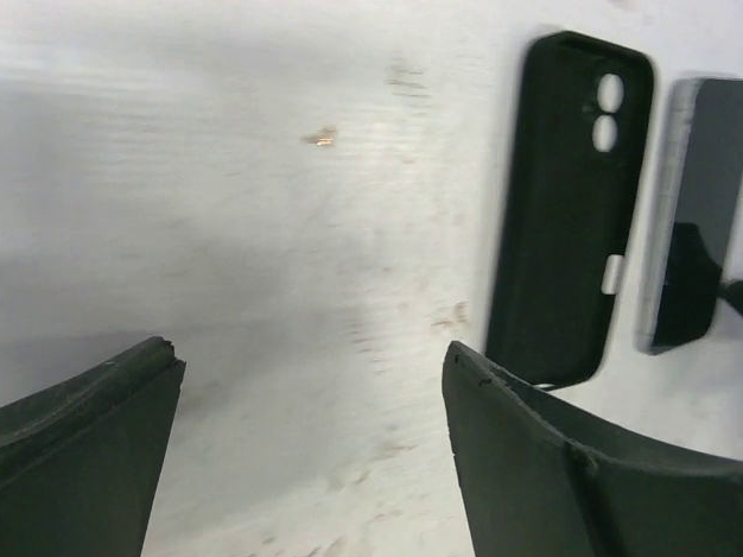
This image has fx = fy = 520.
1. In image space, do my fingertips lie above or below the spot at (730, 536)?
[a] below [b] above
b
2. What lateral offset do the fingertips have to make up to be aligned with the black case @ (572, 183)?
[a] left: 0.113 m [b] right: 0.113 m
b
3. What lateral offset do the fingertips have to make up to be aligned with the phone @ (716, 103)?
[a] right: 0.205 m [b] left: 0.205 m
a
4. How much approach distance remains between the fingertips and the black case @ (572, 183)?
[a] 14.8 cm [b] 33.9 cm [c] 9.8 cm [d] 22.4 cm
c
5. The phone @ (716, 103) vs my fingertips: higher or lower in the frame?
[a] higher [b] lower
a
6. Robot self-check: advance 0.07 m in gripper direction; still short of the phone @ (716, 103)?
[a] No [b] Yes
b
